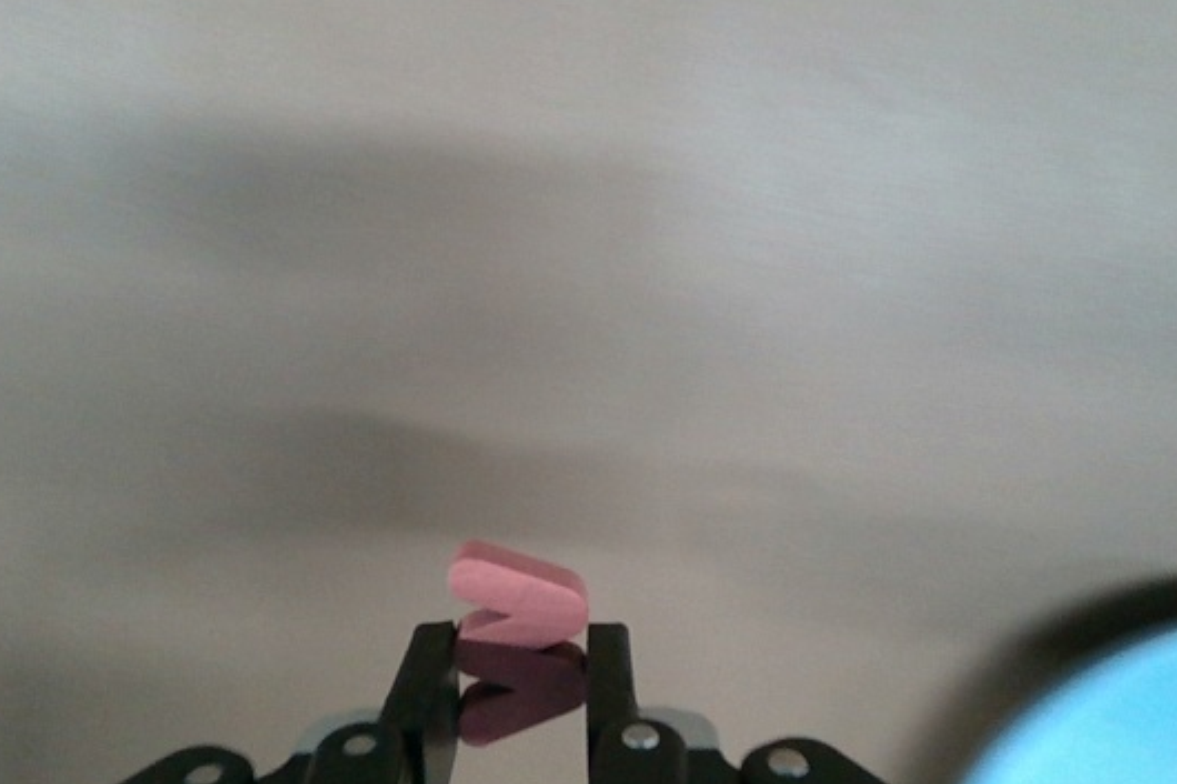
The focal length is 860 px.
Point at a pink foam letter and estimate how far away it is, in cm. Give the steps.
Position in the image: (518, 598)
Endpoints: (450, 588), (587, 605)
Span in the image = √((587 - 450)² + (605 - 588)²) = 138 px
Actual span ≈ 2.3 cm
Depth = focal length · actual span / span in the image = 860 · 2.3 / 138 = 14.3 cm
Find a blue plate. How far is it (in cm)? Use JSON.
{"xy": [1138, 758], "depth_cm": 26.0}
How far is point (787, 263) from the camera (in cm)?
23.9
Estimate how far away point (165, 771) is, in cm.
10.8
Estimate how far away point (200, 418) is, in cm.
25.3
